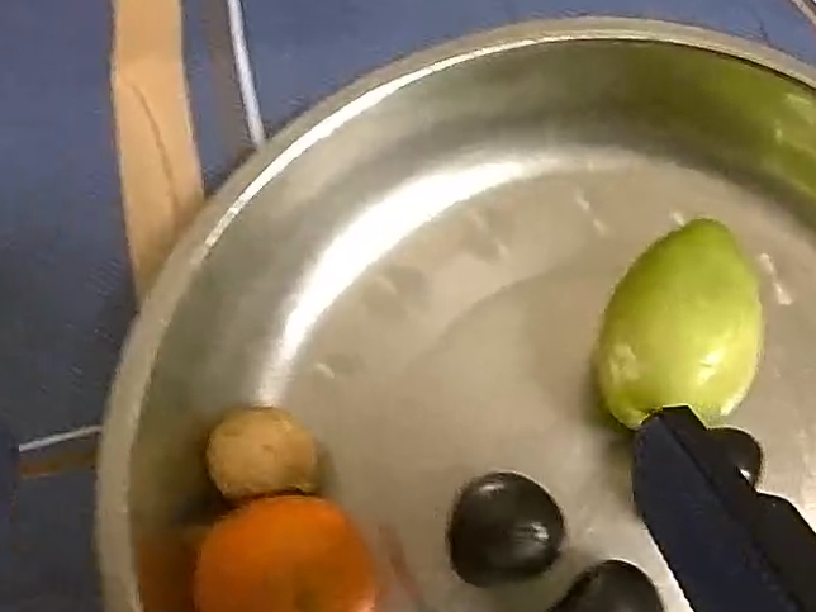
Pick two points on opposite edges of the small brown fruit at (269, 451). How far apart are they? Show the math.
True size ≈ 2.7 cm
Edges: (204, 458), (317, 446)
Size in pixels = √((317 − 204)² + (458 − 446)²) = 114 px
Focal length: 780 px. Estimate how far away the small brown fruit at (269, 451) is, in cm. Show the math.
Depth = focal length × true size ÷ size in pixels = 780 × 2.7 ÷ 114 = 18.5 cm
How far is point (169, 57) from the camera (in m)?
0.27
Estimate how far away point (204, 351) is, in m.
0.19
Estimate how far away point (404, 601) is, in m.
0.17
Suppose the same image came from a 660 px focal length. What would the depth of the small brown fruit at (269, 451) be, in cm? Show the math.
Depth = focal length × true size ÷ size in pixels = 660 × 2.7 ÷ 114 = 15.6 cm
